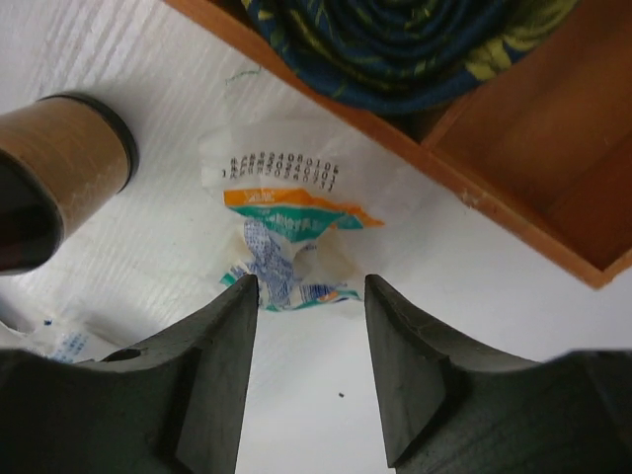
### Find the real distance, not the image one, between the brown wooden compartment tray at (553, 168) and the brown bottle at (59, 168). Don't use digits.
one hundred eighty-five millimetres

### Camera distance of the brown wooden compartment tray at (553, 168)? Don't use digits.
one hundred sixty millimetres

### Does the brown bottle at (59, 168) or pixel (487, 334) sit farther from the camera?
pixel (487, 334)

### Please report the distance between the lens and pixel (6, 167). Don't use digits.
one hundred five millimetres

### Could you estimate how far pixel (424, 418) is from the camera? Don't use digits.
seventy-one millimetres

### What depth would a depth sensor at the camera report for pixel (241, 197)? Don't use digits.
one hundred forty-five millimetres

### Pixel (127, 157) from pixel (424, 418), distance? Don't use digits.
one hundred forty-seven millimetres

